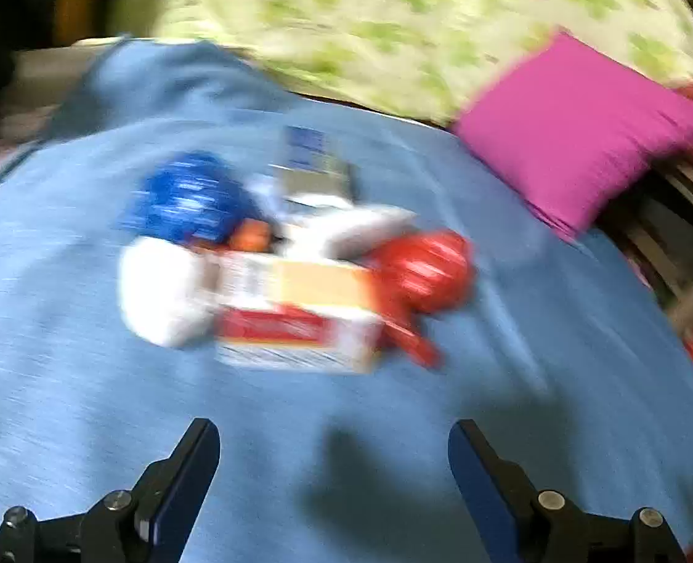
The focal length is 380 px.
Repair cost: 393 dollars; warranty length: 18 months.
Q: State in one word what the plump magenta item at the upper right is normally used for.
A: Cushioning
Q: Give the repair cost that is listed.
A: The repair cost is 393 dollars.
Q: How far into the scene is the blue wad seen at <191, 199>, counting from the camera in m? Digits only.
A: 0.237
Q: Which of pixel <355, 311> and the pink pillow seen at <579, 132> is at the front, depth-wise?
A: pixel <355, 311>
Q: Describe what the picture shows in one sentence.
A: A cluster of small objects, including a red and white box and shiny blue and red bundles, sits on blue fabric in front of two dark gripper fingers, with a bright cushion behind.
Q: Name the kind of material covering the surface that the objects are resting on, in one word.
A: Fabric
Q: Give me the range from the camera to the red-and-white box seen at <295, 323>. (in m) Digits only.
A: 0.188
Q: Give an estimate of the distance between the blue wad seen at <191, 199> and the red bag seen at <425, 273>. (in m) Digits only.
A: 0.164
